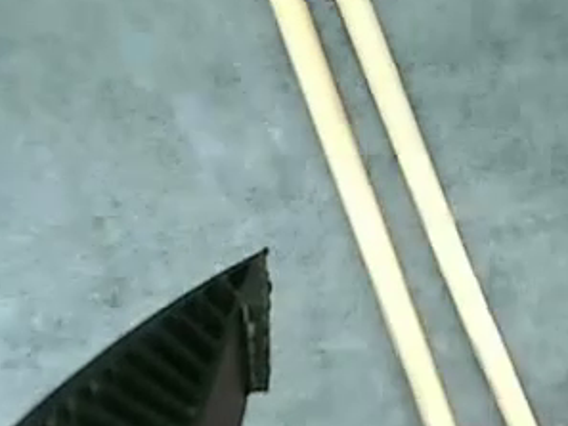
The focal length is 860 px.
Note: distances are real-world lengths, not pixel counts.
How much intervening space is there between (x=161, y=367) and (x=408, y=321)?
0.234 feet

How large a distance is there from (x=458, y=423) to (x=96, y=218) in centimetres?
8.2

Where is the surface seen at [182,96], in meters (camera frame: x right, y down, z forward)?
(-0.018, -0.021, 0.153)

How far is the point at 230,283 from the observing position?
0.414 feet

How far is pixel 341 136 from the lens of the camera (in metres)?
0.15

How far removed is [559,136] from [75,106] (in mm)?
86

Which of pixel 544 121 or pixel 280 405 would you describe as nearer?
pixel 544 121

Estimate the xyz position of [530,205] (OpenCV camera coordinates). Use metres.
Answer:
(0.045, -0.001, 0.157)

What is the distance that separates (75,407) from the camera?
0.10 m

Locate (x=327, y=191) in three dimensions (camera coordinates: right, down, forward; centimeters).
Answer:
(0.8, -0.4, 15.9)

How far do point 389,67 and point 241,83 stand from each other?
2.6cm

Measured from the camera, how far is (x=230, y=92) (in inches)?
5.99

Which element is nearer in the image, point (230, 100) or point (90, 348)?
point (230, 100)

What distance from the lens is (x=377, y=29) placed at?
0.14 meters

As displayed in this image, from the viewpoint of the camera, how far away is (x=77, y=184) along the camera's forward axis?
0.531 feet

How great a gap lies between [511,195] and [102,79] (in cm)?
7.7

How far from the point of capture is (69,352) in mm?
177

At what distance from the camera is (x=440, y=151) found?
154 mm

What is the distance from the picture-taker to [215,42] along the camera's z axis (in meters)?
0.15

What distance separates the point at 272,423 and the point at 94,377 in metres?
0.08
